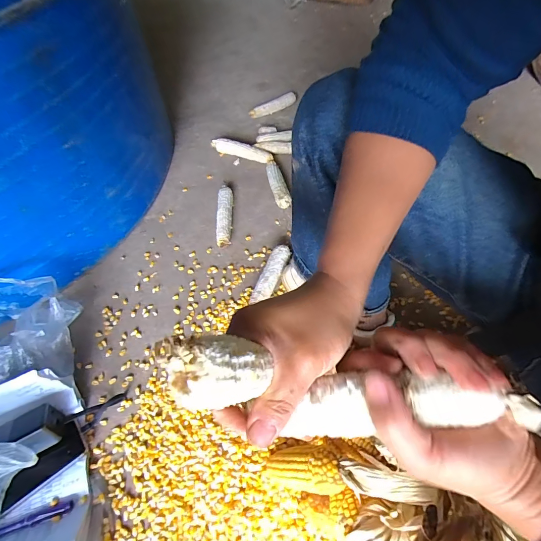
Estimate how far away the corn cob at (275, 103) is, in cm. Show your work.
Edge pixels: (249, 116), (296, 95)
True span ~ 16.9 cm
Span in the image = sqrt((296 - 249)**2 + (116 - 95)**2) = 51 px
Focal length ~ 330 px
Depth = focal length * true span / span in the image = 330 * 16.9 / 51 = 109.4 cm
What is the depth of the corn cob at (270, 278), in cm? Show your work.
Edge pixels: (284, 244), (254, 303)
True span ~ 14.3 cm
Span in the image = sqrt((284 - 254)**2 + (303 - 244)**2) = 66 px
Depth = focal length * true span / span in the image = 330 * 14.3 / 66 = 71.5 cm
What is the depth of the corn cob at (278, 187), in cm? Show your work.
Edge pixels: (269, 161), (286, 208)
True span ~ 13.3 cm
Span in the image = sqrt((286 - 269)**2 + (208 - 161)**2) = 50 px
Depth = focal length * true span / span in the image = 330 * 13.3 / 50 = 87.8 cm
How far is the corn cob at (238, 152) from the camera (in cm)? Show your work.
Edge pixels: (211, 142), (273, 158)
True span ~ 18.4 cm
Span in the image = sqrt((273 - 211)**2 + (158 - 142)**2) = 64 px
Depth = focal length * true span / span in the image = 330 * 18.4 / 64 = 94.9 cm
